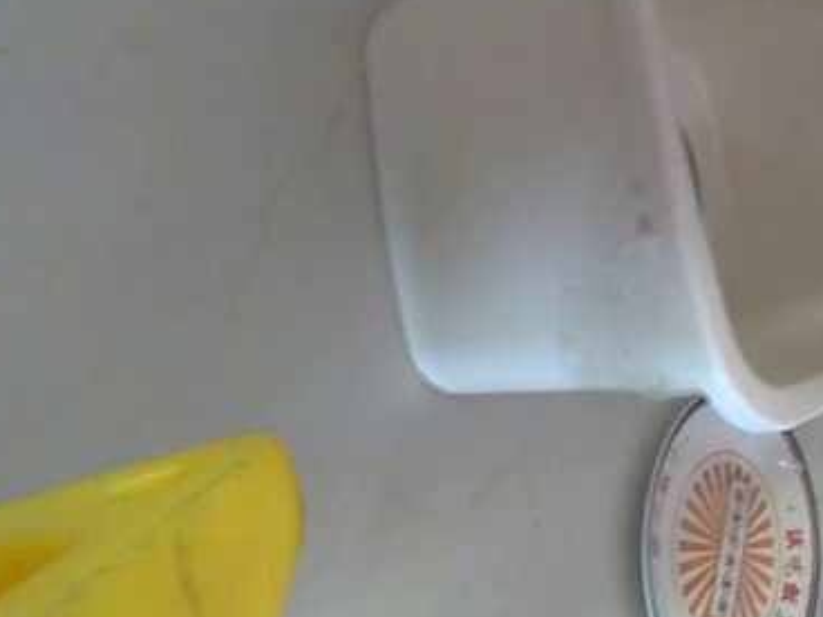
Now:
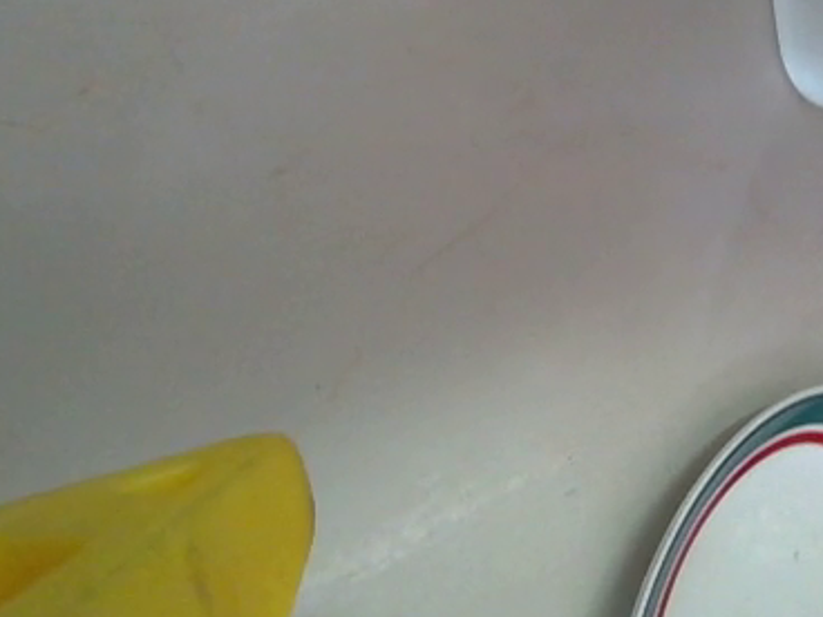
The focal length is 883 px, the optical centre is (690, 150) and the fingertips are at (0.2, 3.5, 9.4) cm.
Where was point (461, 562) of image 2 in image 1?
out of view
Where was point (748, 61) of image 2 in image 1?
[378, 363]
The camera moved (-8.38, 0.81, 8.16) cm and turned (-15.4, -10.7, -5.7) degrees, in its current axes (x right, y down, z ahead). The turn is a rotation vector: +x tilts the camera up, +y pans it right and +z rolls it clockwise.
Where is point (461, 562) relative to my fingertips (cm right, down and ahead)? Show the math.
Same point in image 1: out of view, so can't triangulate
Depth by eye ≈ 24.1 cm
Right of the camera ≈ -6.3 cm
Down from the camera ≈ 11.4 cm
From the fingertips = (right, down, depth) - fingertips = (-6.3, 11.4, 24.1) - (0.2, 3.5, 9.4) = (-6.5, 7.9, 14.7) cm
Is that point where the fingertips would close? no
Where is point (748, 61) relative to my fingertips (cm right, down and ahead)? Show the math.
Same point in image 1: (378, 363)
Lens distortion: small
With the camera's turn undone = (378, 363) rotated by (15.4, 10.7, 5.7) degrees = (553, 96)
Parallax in x = 553 - 748 = -195 px
Pixels from centre = 553 - 690 = -137 px
Depth = (focal length × move right - pixels from centre × move ahead) / parallax = (883 × (-8.38) - (-137) × 8.16) / (-195) = (-7399.54 - (-1117.92)) / (-195) = -6281.62 / (-195) = 32.2 cm
Right of the camera = (x - centre x) × depth / focal length = (748 - 690) × 32.2 / 883 = 2.1 cm
Down from the camera = (y - centre y) × depth / focal length = (61 - 150) × 32.2 / 883 = -3.2 cm
From the fingertips = (right, down, depth) - fingertips = (2.1, -3.2, 32.2) - (0.2, 3.5, 9.4) = (1.9, -6.7, 22.8) cm
Is that point where the fingertips would close? no
